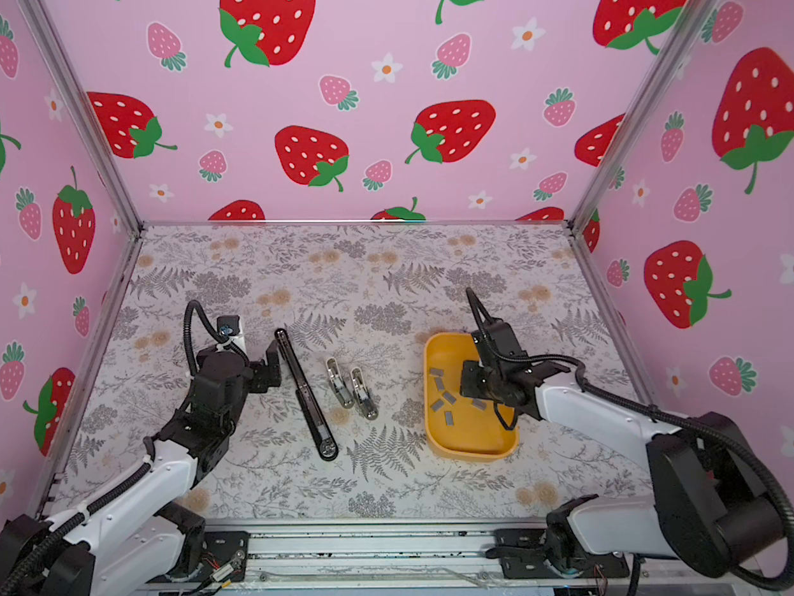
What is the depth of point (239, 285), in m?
1.11
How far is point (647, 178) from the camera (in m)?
1.02
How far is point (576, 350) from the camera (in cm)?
100.2
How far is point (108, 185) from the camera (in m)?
1.13
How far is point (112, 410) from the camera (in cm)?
91.7
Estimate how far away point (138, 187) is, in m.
1.18
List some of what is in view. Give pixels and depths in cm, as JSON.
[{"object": "black long stapler", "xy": [327, 449], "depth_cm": 85.1}]
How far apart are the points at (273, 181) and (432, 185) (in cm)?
40.3
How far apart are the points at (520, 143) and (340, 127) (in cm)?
42.6
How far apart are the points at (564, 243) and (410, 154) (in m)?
0.47
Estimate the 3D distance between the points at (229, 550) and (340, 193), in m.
0.81
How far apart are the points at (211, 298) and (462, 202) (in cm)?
68.6
